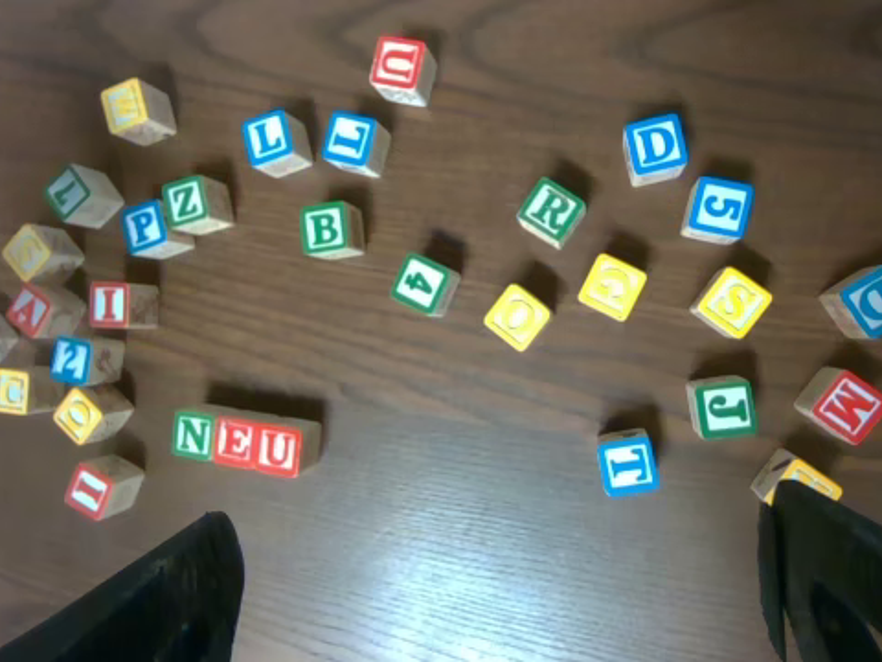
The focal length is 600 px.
width of the yellow block at pixel (614, 282), in cm? A rough figure will do.

Roughly 3 centimetres

Am I right that the blue-lettered cube at pixel (272, 131) is wider than 5.9 centimetres? Answer yes or no.

No

What depth does the camera see the blue-lettered cube at pixel (272, 131) at, in cm? A rough figure will do.

Roughly 38 centimetres

